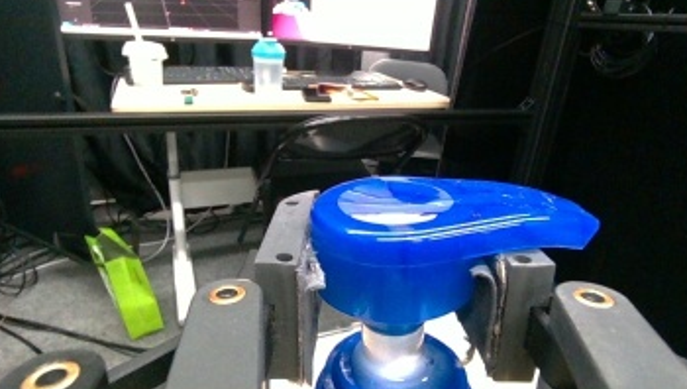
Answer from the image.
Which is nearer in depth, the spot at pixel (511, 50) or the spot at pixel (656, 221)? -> the spot at pixel (656, 221)
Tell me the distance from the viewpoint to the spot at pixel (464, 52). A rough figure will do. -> about 4 ft
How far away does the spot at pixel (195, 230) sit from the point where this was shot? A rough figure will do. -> about 6 ft
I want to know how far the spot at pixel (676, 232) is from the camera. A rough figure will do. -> about 3 ft
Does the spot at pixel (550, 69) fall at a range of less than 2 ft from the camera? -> no
